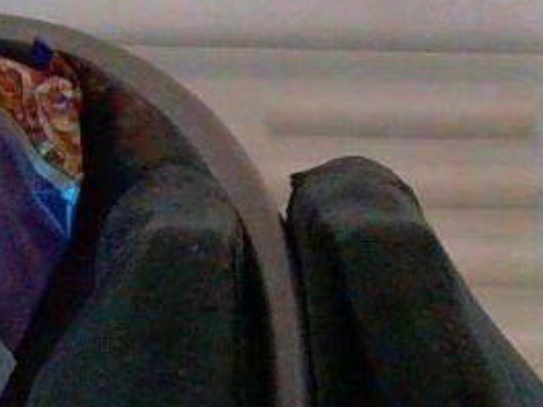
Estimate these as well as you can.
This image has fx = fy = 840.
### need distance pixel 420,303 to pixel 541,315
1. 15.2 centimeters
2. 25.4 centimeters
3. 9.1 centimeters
2. 25.4 centimeters

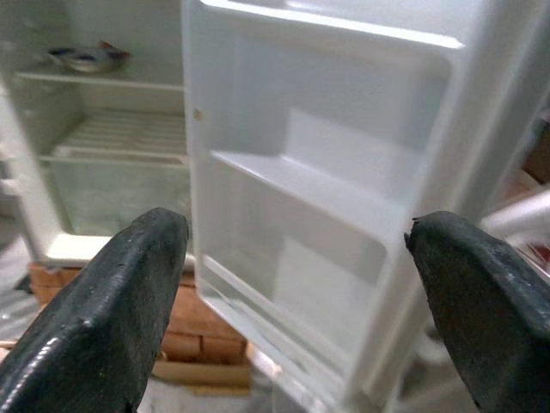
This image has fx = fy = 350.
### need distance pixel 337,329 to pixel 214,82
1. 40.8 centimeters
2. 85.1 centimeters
1. 40.8 centimeters

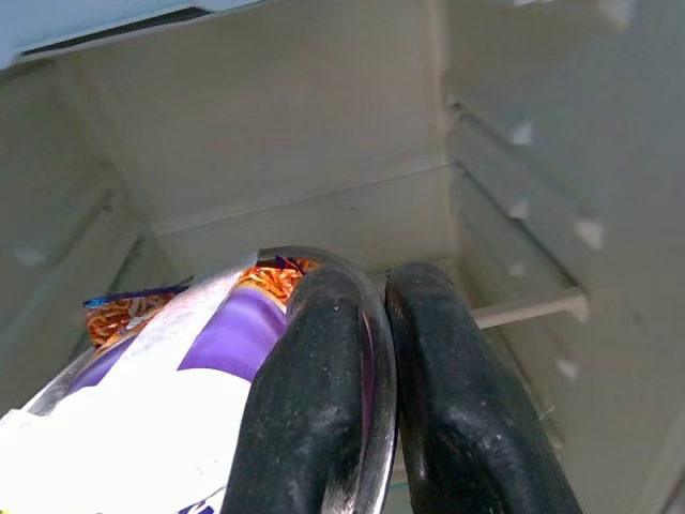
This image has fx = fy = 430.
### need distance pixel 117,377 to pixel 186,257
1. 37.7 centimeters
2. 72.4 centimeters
1. 37.7 centimeters

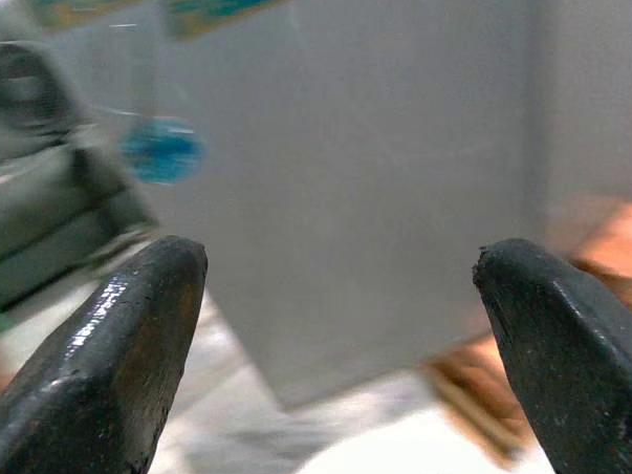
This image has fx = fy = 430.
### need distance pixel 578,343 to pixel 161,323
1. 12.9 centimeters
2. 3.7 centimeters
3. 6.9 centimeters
3. 6.9 centimeters

